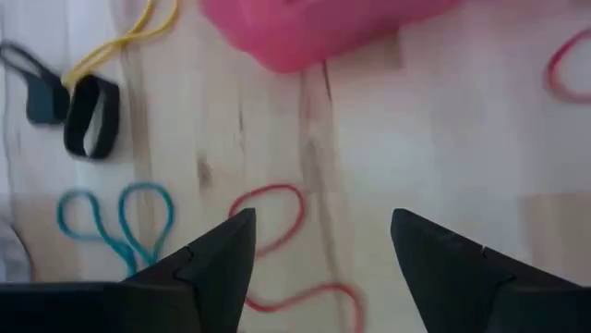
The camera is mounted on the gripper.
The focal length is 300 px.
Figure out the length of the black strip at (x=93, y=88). 5.2 centimeters
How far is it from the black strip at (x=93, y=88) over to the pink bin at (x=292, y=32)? 14.4 centimeters
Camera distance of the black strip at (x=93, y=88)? 19.2 centimeters
